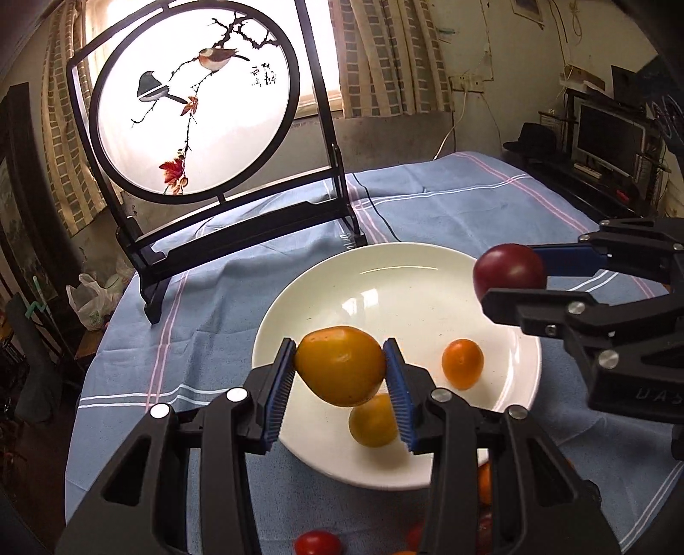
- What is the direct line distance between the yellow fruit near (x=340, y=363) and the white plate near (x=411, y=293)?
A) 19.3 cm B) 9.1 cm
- A
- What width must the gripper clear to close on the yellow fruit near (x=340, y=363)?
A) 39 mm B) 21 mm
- A
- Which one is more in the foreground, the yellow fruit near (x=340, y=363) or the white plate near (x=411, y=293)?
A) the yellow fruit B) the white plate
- A
